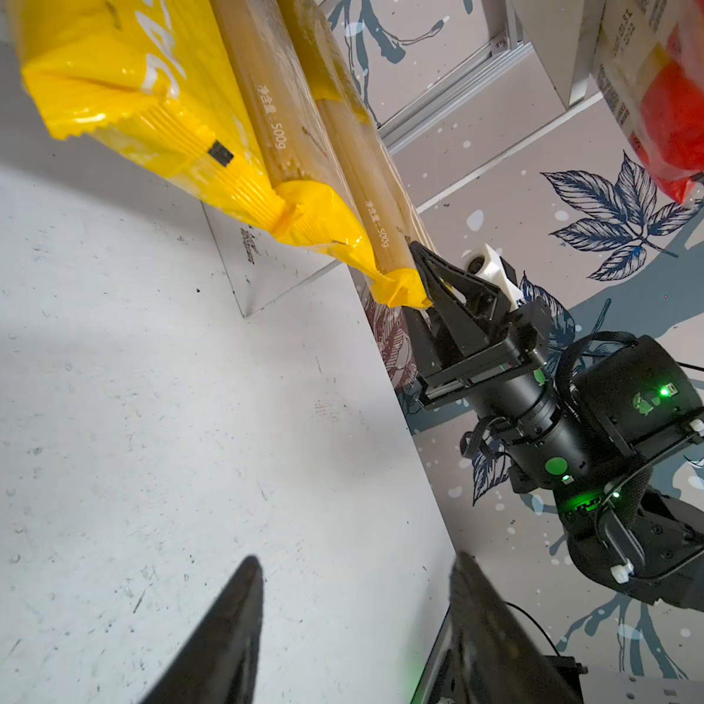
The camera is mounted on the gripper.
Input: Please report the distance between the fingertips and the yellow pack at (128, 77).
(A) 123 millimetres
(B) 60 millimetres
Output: A
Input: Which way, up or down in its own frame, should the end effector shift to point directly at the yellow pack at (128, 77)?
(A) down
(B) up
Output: B
